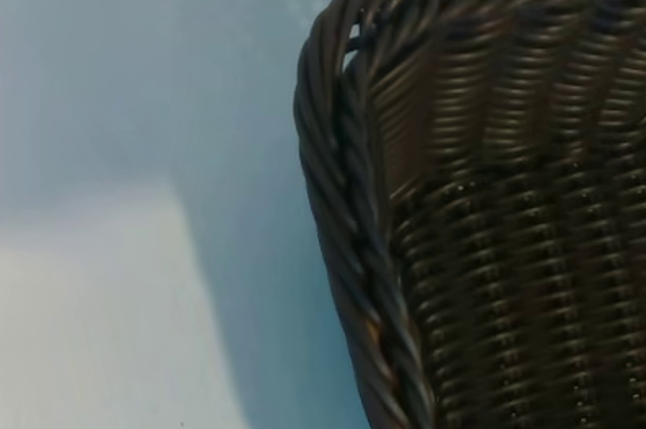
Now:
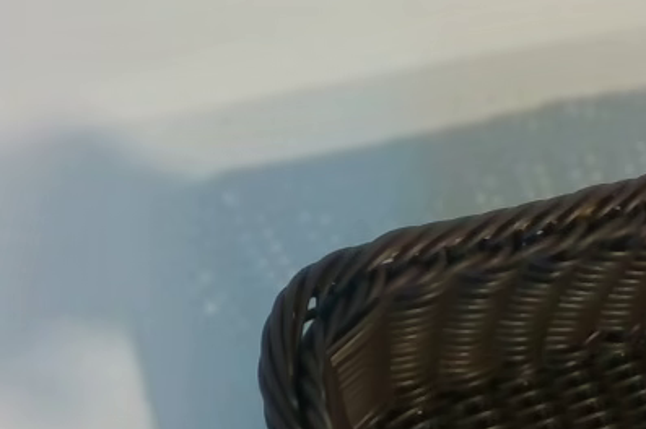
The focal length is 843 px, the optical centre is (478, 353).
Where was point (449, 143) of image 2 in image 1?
out of view
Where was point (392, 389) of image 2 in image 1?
[432, 156]
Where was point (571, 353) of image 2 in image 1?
[627, 132]
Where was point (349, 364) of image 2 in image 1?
[391, 113]
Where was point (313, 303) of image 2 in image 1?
[355, 31]
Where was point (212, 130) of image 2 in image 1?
out of view
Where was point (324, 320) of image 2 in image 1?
[368, 51]
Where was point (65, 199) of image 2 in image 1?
out of view
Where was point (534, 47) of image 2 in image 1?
out of view
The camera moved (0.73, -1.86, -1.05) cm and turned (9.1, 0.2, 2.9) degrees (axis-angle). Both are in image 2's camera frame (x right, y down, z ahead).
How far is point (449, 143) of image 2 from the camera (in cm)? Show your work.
Same point in image 1: out of view, so can't triangulate
Depth: about 19.3 cm
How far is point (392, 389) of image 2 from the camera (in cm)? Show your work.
Same point in image 1: (432, 156)
Lens distortion: small
Without the rotation = (432, 156) rotated by (-9.1, -0.2, -2.9) degrees = (424, 296)
Parallax in y = 296 - 389 = -93 px
Pixels from centre = 296 - 353 = -57 px
Depth = (focal length * move down - pixels from centre * move ahead) / parallax = (843 * (-1.86) - (-57) * (-1.05)) / (-93) = (-1567.98 - 59.85) / (-93) = -1627.83 / (-93) = 17.5 cm
